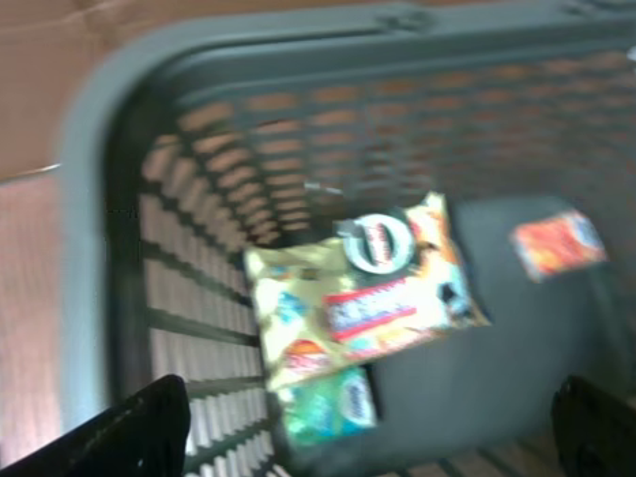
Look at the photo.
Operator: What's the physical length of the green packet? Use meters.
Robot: 0.076 m
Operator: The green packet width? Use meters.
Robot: 0.052 m
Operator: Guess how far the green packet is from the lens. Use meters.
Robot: 0.376 m
